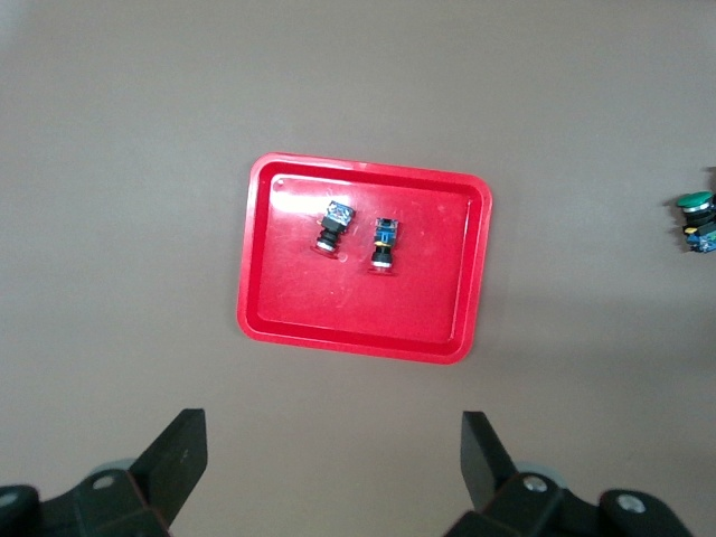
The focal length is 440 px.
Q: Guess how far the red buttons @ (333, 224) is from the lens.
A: around 593 mm
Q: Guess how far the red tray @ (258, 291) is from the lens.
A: around 634 mm
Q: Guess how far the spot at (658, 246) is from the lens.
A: around 613 mm
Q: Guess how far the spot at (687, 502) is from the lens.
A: around 642 mm
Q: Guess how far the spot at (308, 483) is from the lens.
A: around 660 mm
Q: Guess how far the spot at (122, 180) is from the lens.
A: around 630 mm
